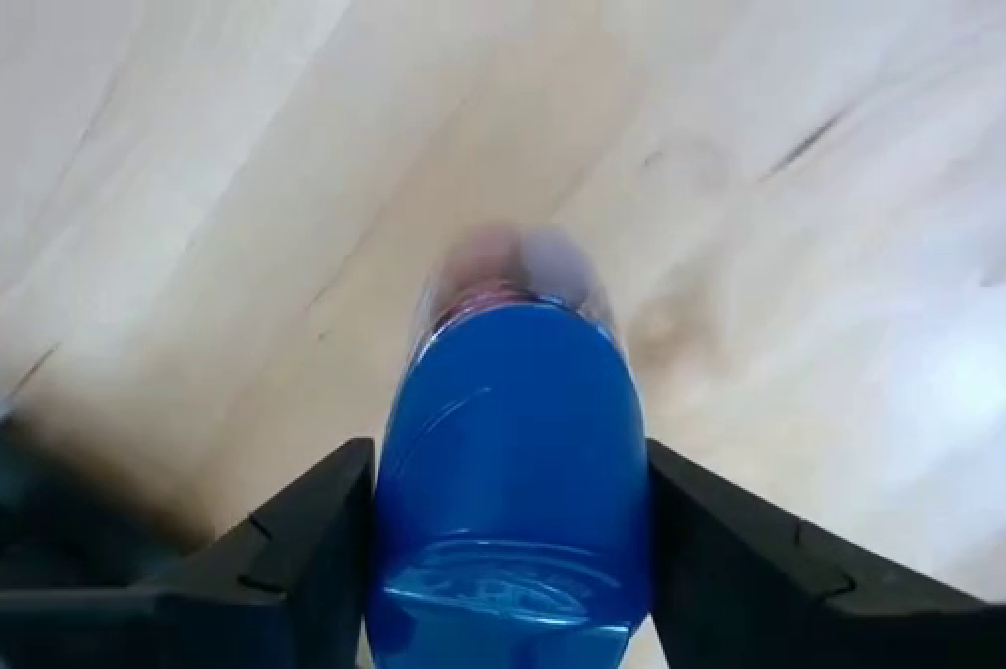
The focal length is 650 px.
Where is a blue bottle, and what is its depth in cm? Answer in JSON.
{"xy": [510, 488], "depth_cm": 8.2}
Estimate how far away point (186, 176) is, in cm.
22.5
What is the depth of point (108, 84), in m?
0.21
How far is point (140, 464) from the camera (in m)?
0.27
